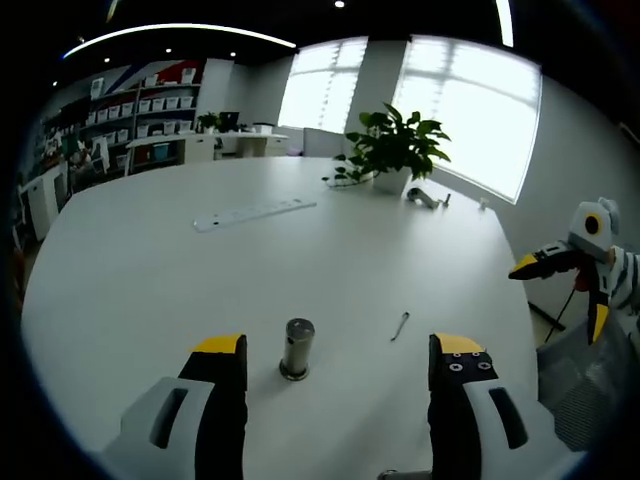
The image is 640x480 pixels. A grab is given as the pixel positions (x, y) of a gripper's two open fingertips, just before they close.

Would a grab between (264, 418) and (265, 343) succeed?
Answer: No

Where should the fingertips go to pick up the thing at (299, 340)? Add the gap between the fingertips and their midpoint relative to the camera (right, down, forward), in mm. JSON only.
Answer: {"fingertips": [[267, 340], [326, 359]], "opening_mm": 48, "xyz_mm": [-29, 80, 146]}

